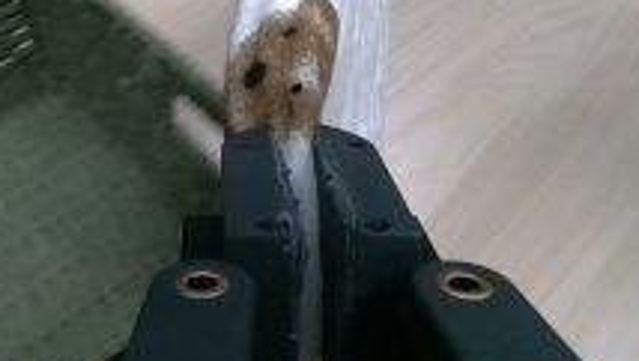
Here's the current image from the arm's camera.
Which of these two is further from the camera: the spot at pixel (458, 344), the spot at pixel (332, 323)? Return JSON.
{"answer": "spot at pixel (332, 323)"}
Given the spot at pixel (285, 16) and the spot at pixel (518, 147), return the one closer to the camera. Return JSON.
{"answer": "spot at pixel (285, 16)"}
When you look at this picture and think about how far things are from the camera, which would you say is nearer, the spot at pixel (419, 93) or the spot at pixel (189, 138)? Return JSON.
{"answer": "spot at pixel (189, 138)"}
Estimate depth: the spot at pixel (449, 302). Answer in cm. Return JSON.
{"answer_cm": 7.3}
